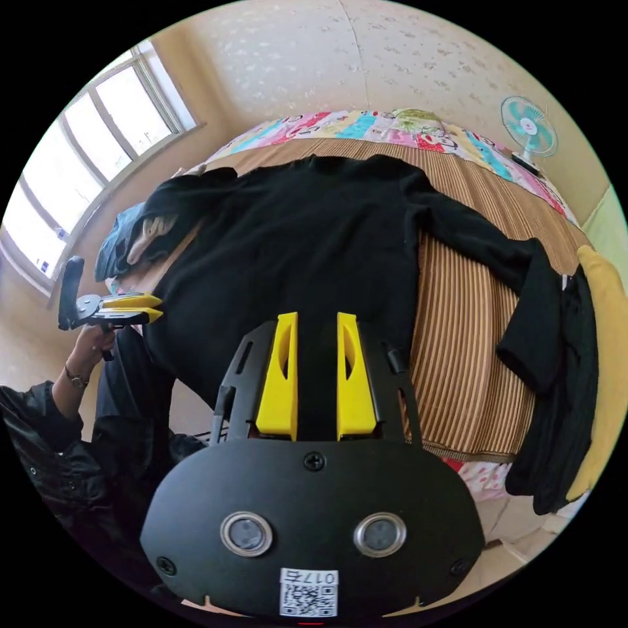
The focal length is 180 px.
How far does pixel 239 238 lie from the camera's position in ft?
1.123

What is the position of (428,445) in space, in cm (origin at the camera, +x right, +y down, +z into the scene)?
(13.7, 14.9, 16.1)

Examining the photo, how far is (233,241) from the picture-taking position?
34.2cm

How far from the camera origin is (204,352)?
25.0 centimetres

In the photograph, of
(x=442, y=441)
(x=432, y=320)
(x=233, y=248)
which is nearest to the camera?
(x=442, y=441)

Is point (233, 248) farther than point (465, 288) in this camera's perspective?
Yes

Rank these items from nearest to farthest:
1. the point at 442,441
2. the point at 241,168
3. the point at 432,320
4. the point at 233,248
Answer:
the point at 442,441, the point at 432,320, the point at 233,248, the point at 241,168

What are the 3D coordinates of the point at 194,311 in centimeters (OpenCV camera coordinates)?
(-21.3, -1.5, 28.7)

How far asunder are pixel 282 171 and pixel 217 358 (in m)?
0.548

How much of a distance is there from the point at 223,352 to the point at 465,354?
0.340 m

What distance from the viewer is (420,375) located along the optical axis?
196mm

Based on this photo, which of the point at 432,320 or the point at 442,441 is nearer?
the point at 442,441

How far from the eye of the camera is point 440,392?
7.22 inches

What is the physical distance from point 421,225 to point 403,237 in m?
0.062

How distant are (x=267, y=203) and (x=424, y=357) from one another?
1.471ft

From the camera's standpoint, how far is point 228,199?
0.429 meters

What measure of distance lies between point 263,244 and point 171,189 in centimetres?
41.4

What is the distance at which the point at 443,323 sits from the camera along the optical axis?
21.4 centimetres

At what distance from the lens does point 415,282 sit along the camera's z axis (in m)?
0.233

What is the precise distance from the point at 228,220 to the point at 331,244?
0.287 meters

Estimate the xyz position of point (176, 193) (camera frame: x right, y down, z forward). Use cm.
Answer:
(-41.2, -37.9, 37.6)

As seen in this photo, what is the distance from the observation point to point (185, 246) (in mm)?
388

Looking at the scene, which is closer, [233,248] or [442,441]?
[442,441]
